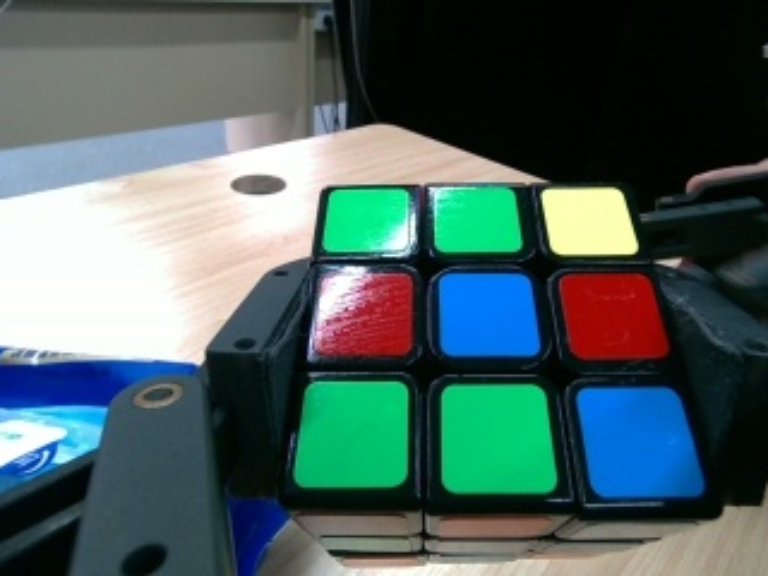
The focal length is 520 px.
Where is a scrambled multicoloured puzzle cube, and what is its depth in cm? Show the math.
Position in the image: (495, 438)
Endpoints: (299, 375), (683, 368)
Apparent span = √((683 − 299)² + (375 − 368)²) = 384 px
Actual span ≈ 5.9 cm
Depth = focal length × actual span / apparent span = 520 × 5.9 / 384 = 8.0 cm
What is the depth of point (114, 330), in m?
0.288
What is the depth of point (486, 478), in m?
0.072
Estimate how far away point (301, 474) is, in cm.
7.3
